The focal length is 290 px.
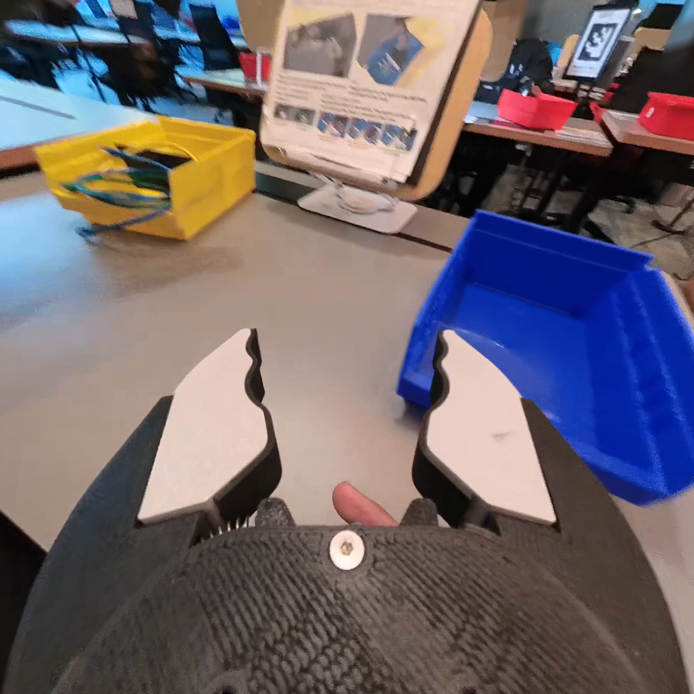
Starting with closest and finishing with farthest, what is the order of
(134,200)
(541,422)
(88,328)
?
1. (541,422)
2. (88,328)
3. (134,200)

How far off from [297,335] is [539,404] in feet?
0.918

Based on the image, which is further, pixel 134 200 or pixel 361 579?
pixel 134 200

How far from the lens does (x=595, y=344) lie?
1.191ft

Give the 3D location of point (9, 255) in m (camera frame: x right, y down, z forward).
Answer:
(-0.480, -0.131, 0.415)

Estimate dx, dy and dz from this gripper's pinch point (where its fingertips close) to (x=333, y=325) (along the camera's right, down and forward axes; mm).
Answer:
(-18, -19, 228)

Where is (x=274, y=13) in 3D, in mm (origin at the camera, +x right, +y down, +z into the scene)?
(-374, -1709, 1494)

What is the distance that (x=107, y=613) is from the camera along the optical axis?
0.046 metres

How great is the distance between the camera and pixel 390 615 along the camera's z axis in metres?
0.043

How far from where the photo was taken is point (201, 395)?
8.7 centimetres

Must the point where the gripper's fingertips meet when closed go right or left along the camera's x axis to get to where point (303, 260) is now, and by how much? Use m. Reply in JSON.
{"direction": "left", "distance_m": 0.071}

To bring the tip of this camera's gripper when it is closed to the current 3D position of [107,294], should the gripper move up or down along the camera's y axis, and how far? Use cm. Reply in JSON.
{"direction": "up", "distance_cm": 6.0}

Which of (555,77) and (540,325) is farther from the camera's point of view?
(555,77)

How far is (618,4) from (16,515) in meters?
2.917

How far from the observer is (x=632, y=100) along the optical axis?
5.805 feet

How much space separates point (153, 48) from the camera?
8.847ft

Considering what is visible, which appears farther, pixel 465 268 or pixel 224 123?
pixel 224 123

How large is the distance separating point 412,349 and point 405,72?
1.441 ft

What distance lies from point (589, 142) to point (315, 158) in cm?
142.7

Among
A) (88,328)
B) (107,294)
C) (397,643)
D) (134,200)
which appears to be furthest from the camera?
(134,200)

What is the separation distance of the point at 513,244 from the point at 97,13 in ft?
20.516

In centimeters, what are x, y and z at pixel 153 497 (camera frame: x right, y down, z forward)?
(-4.1, 3.2, 6.1)

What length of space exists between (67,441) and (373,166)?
0.506 m

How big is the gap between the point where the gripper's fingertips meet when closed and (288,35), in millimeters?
596

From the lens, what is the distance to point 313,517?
0.736ft

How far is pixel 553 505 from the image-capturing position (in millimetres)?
60

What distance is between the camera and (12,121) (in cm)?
69.3
